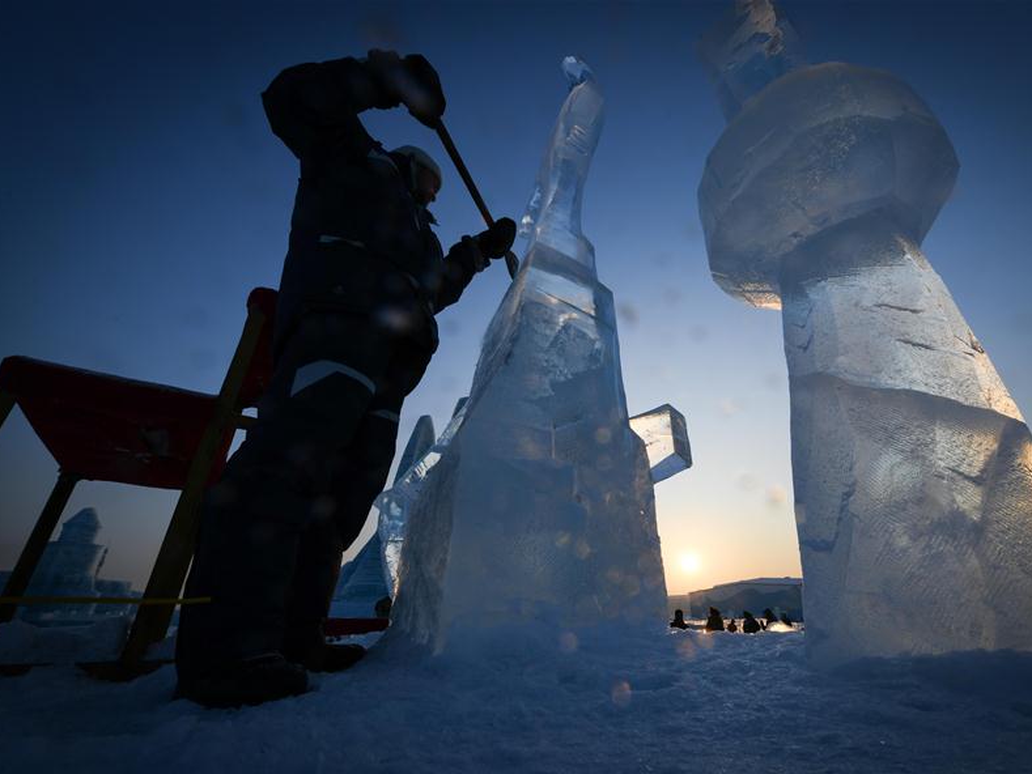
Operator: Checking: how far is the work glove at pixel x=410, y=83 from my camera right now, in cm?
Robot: Estimated at 178.4 centimetres.
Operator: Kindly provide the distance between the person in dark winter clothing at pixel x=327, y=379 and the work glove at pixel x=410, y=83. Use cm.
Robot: It comes to 92.9 centimetres.
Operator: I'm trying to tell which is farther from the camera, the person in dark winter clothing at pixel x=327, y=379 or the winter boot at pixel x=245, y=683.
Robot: The person in dark winter clothing.
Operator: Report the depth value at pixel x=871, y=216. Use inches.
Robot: 66.5 inches or so.
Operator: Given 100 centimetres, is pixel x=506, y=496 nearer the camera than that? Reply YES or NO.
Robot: NO
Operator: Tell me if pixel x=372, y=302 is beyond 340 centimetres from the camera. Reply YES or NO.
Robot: NO
